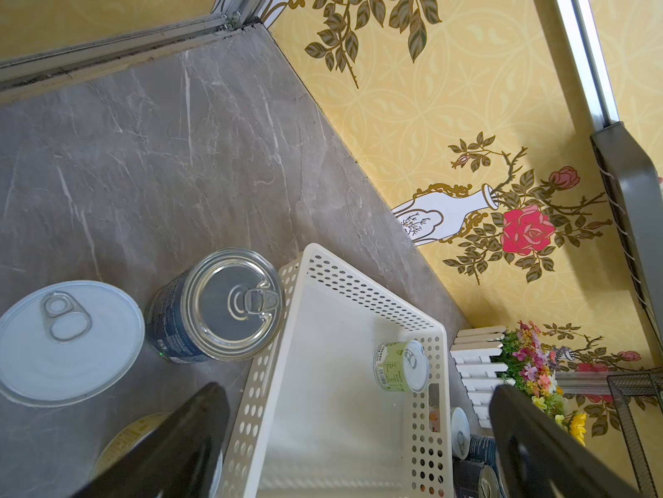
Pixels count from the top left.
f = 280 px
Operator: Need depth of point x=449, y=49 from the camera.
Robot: 0.430 m
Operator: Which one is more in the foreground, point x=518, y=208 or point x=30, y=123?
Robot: point x=30, y=123
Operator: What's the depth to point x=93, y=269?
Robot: 0.269 m
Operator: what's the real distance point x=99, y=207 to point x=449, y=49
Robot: 0.514 m
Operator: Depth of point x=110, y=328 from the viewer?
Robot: 0.218 m
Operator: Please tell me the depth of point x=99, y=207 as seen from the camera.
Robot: 0.283 m
